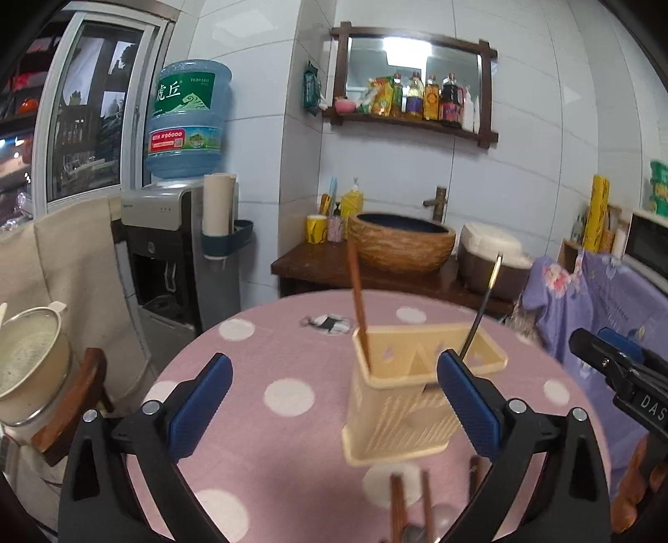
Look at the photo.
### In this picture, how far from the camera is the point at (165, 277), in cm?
Around 67.8 cm

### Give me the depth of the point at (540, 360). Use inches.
Around 16.0 in

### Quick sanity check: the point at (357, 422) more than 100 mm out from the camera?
Yes

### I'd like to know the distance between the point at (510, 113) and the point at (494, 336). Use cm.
Around 102.5 cm

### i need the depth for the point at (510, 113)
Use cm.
Around 76.7 cm

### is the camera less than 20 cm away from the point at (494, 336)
No

